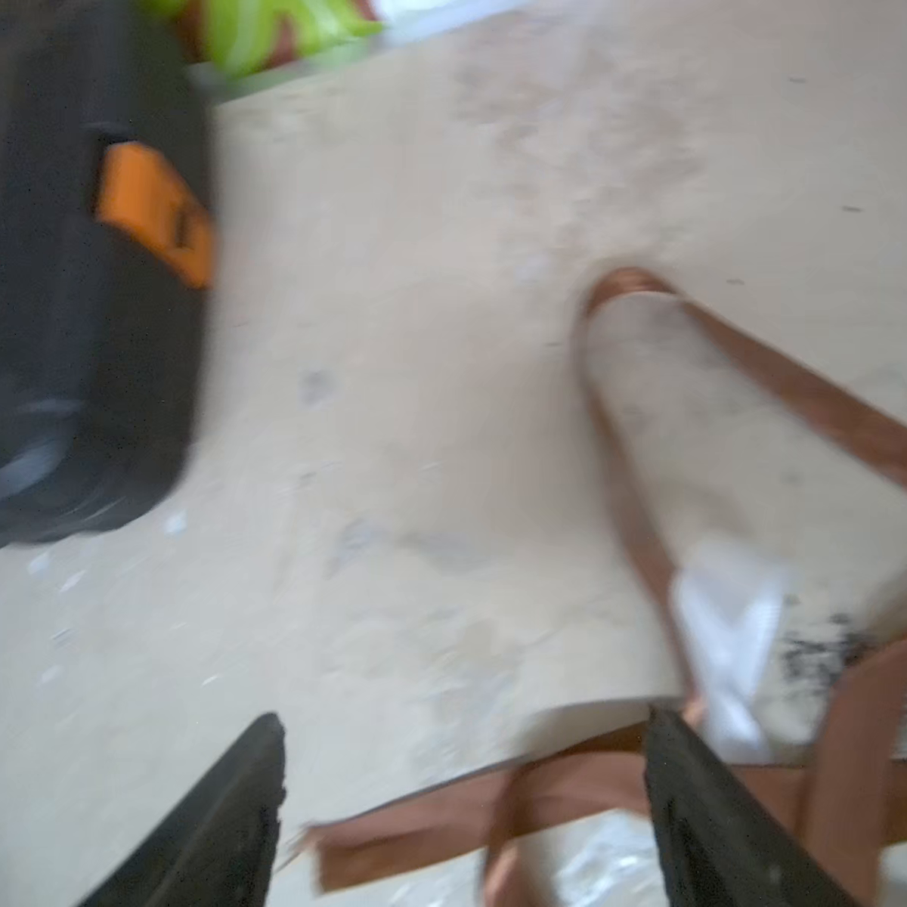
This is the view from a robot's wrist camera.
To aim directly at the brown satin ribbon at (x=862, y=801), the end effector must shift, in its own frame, down.
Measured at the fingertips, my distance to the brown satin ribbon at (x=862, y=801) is 0.144 m.
